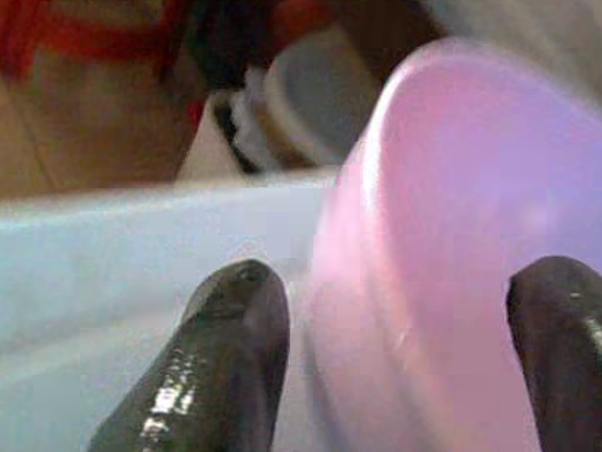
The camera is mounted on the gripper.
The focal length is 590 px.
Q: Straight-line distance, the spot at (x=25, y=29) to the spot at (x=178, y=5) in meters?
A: 0.242 m.
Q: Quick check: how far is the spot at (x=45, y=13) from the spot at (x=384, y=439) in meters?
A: 1.030 m.
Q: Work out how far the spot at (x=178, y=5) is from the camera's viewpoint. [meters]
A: 1.048 m.
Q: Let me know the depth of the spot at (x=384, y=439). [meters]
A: 0.086 m.
